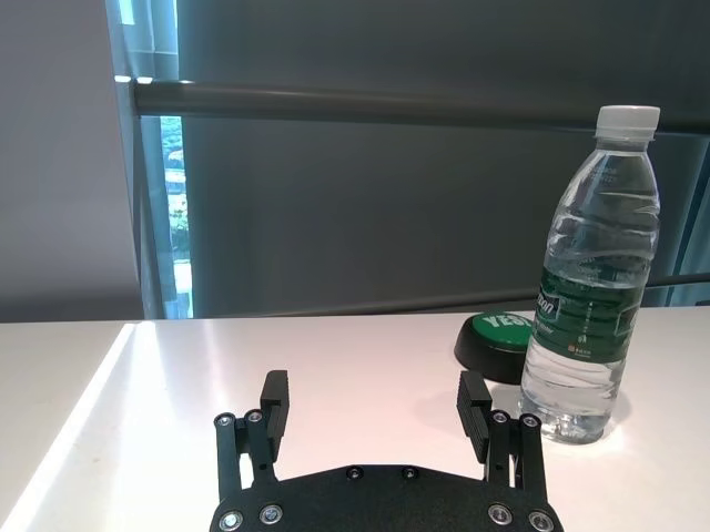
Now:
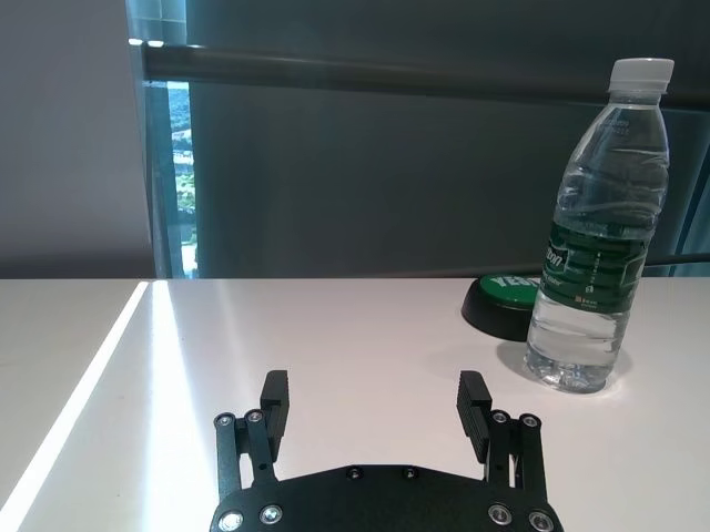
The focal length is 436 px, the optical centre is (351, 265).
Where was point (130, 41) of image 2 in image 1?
[117, 78]
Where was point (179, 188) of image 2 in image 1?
[172, 218]
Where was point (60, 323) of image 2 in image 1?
[39, 371]
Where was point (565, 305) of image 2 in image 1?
[558, 354]
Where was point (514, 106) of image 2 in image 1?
[507, 132]
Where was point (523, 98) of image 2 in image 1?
[515, 125]
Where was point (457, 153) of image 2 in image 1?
[451, 179]
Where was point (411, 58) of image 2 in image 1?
[403, 86]
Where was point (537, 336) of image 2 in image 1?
[531, 382]
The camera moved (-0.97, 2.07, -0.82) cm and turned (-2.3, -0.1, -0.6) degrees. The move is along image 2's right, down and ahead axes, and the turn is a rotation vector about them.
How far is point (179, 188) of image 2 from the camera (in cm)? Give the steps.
Same point in image 1: (172, 218)
Lens distortion: small
Corrected for the turn = (172, 218) rotated by (2.3, 0.1, 0.6) degrees = (173, 198)
Shift in y = 198 - 188 = 10 px
Pixels from centre = 198 - 265 = -67 px
Depth = (focal length × move down - pixels from centre × move ahead) / shift = (436 × 2.07 - (-67) × (-0.82)) / 10 = (902.52 - 54.94) / 10 = 847.58 / 10 = 84.8 cm
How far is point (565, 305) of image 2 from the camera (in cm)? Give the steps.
Same point in image 1: (558, 354)
Lens distortion: small
Corrected for the turn = (558, 354) rotated by (2.3, 0.1, 0.6) degrees = (557, 338)
Shift in y = 338 - 305 = 33 px
Pixels from centre = 338 - 265 = 73 px
Depth = (focal length × move down - pixels from centre × move ahead) / shift = (436 × 2.07 - 73 × (-0.82)) / 33 = (902.52 - (-59.86)) / 33 = 962.38 / 33 = 29.2 cm
